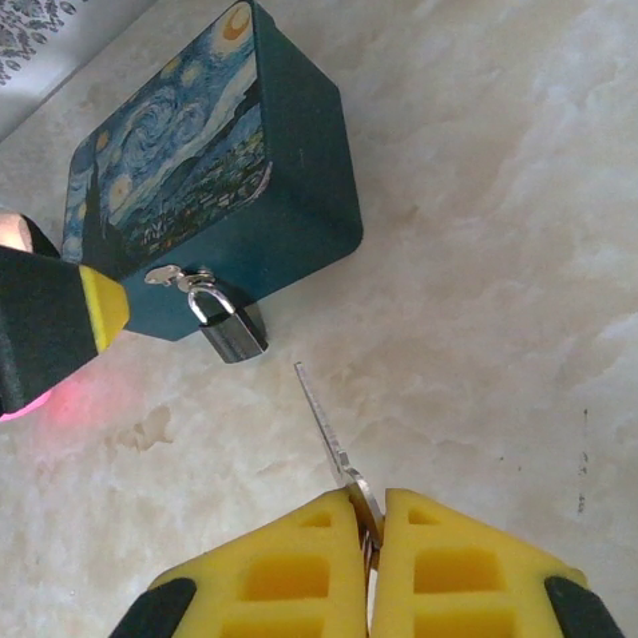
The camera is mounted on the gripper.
In the real world, how wide is the padlock (m)? Digits only.
Answer: 0.026
Determine the length of the padlock. [m] Digits only.
Answer: 0.052
